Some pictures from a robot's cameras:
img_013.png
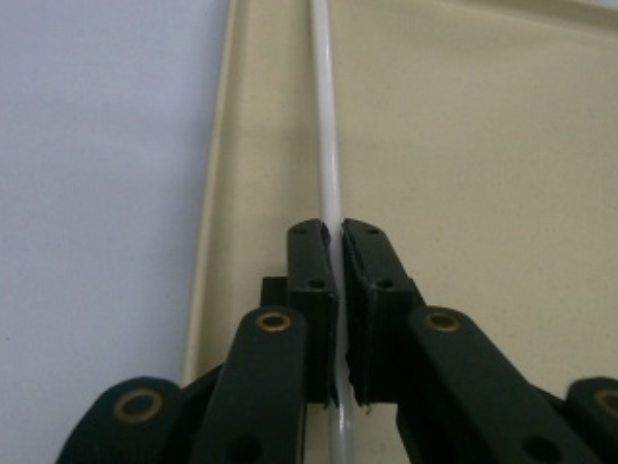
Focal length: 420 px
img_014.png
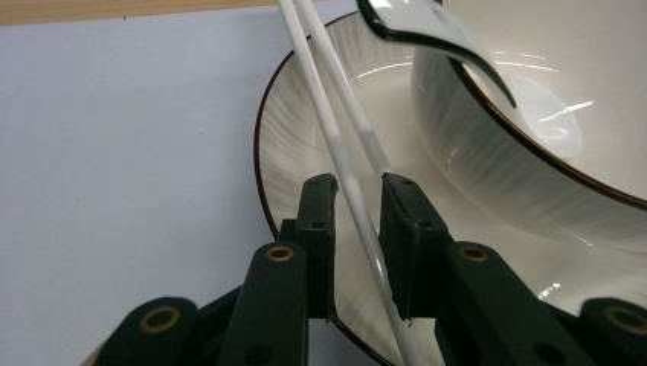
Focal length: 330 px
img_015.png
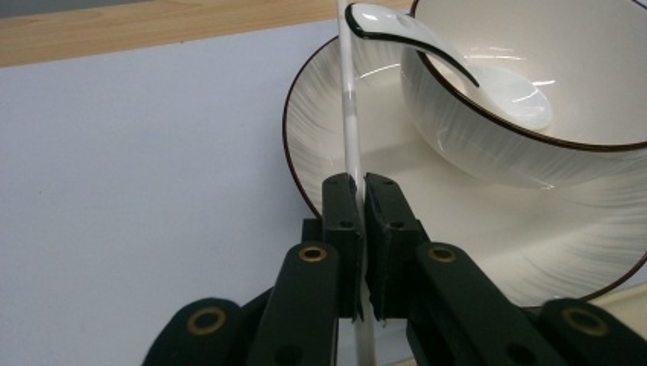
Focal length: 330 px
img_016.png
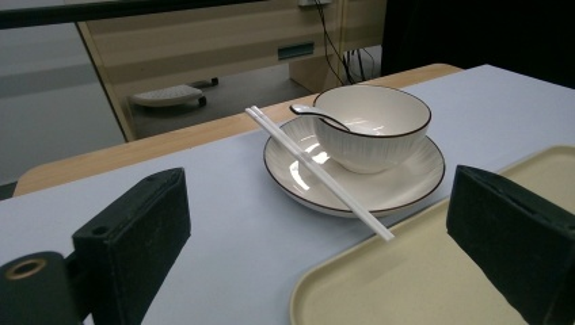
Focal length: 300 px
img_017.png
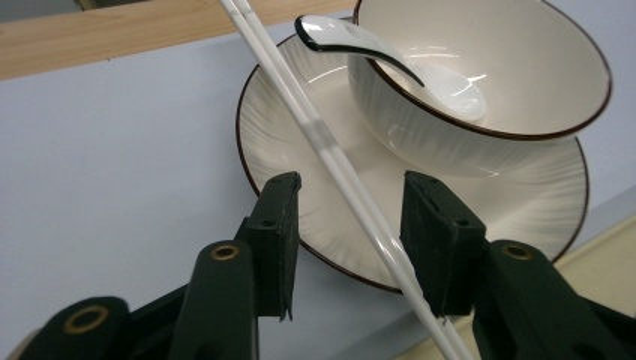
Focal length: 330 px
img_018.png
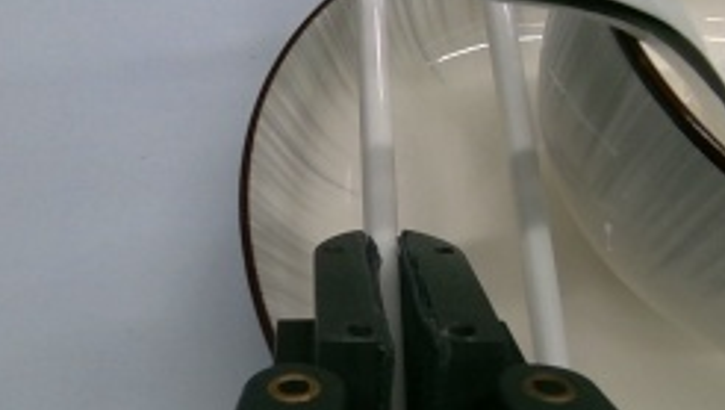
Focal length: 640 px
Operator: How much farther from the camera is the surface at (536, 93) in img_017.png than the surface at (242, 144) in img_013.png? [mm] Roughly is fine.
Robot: 27 mm
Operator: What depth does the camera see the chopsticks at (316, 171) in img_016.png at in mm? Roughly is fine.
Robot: 271 mm
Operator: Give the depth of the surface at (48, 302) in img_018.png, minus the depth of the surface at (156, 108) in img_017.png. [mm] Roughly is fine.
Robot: -62 mm
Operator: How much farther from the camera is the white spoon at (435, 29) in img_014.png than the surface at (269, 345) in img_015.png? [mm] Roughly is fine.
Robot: 28 mm
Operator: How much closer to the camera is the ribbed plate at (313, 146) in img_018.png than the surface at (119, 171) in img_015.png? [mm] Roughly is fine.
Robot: 39 mm
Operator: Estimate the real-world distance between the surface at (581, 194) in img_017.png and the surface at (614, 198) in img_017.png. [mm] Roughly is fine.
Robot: 60 mm
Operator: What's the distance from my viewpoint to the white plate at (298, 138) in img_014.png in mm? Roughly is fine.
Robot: 139 mm
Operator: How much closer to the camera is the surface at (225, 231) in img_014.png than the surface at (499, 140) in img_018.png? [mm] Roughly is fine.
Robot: 32 mm
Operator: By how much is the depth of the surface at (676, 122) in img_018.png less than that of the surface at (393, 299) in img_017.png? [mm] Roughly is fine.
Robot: 62 mm
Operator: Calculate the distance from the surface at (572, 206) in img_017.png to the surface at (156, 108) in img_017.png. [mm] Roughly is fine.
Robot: 232 mm
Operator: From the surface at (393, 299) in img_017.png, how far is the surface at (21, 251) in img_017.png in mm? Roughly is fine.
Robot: 174 mm
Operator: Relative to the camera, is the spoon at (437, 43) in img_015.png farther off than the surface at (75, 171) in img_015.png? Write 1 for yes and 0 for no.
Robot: 0
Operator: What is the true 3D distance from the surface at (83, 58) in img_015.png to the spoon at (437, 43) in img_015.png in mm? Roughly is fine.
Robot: 240 mm
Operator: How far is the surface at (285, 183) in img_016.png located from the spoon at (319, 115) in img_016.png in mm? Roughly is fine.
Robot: 73 mm
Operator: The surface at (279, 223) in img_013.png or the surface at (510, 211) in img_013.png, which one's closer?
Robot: the surface at (279, 223) in img_013.png
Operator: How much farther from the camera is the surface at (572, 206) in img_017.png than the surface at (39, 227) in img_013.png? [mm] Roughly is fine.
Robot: 43 mm
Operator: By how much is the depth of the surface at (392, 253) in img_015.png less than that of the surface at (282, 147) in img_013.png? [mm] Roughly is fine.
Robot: 66 mm
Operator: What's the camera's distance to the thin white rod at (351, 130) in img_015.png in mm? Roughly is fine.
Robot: 129 mm
